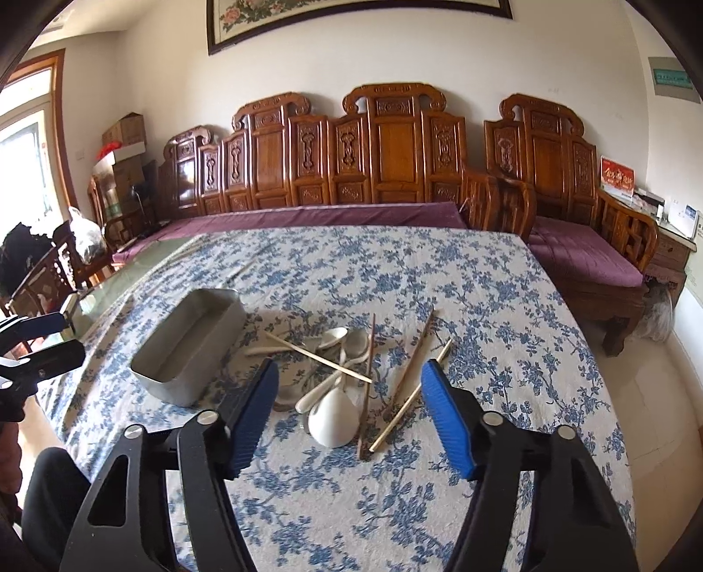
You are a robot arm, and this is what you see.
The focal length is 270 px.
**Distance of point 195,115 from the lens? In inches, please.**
I'd say 51.6 inches.

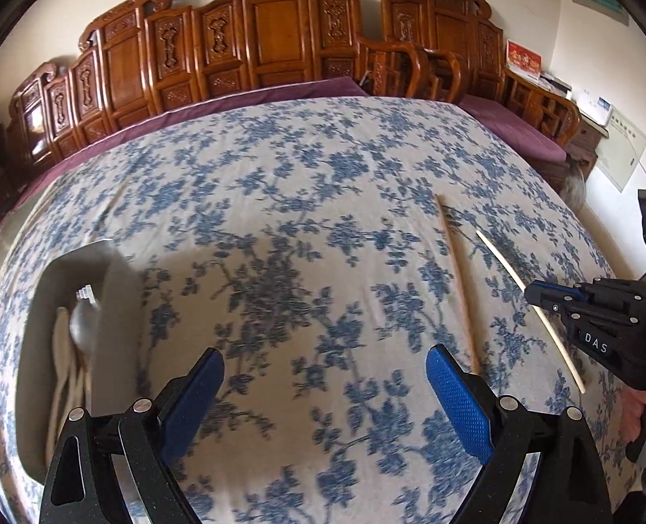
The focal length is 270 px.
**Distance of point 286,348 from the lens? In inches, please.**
I'd say 6.9 inches.

